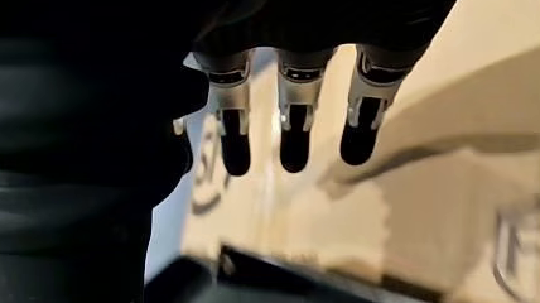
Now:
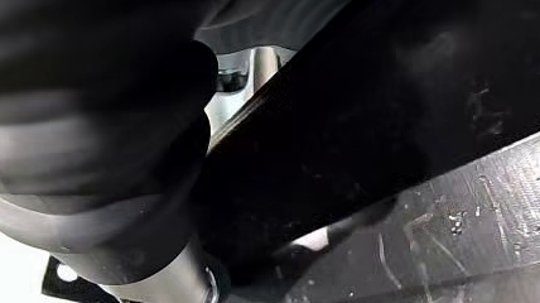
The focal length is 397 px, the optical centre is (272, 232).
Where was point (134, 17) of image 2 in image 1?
on the gripper
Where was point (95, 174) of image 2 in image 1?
on the gripper
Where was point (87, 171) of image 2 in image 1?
on the gripper
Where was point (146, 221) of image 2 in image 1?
on the gripper
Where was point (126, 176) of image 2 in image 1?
on the gripper
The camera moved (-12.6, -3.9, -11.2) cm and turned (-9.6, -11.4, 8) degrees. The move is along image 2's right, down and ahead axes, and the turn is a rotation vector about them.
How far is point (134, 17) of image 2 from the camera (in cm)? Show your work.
Match in image 1: it moves with the camera, so can't triangulate
Depth ≈ 5.1 cm
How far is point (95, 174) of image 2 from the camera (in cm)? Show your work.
Match in image 1: it moves with the camera, so can't triangulate
Depth ≈ 6.3 cm
